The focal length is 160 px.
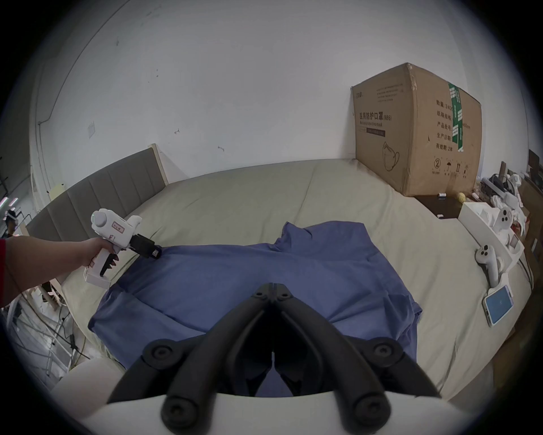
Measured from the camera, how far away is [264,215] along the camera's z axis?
0.479 metres

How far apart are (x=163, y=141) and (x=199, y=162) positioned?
15.48 inches

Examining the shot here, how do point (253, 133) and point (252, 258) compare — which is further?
point (253, 133)

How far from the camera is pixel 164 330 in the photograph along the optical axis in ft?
0.609

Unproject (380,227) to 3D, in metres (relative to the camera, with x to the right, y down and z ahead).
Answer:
(0.280, 0.025, 0.351)

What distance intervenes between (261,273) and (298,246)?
97 millimetres

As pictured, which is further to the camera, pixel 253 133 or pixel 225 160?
pixel 225 160

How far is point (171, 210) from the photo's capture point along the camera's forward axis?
2.135 ft

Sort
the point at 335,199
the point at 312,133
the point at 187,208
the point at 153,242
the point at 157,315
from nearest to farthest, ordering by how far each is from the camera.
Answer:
the point at 157,315 < the point at 153,242 < the point at 335,199 < the point at 187,208 < the point at 312,133

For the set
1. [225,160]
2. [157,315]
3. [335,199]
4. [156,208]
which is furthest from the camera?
[225,160]

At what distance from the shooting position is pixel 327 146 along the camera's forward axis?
967mm

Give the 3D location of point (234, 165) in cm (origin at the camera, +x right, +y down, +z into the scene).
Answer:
(-26.2, -37.7, 110.3)

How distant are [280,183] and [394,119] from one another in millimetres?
566

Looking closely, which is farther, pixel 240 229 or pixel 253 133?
pixel 253 133

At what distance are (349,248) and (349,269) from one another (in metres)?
0.058

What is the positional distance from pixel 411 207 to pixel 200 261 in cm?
64.0

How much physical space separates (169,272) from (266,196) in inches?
16.02

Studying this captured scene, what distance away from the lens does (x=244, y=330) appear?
0.061m

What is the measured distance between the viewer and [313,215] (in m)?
0.440

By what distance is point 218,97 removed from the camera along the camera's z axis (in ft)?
2.776

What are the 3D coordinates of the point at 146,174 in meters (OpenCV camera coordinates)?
(-0.945, -0.326, 0.956)

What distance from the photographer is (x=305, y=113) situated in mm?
868

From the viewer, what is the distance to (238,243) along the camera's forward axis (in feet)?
1.269
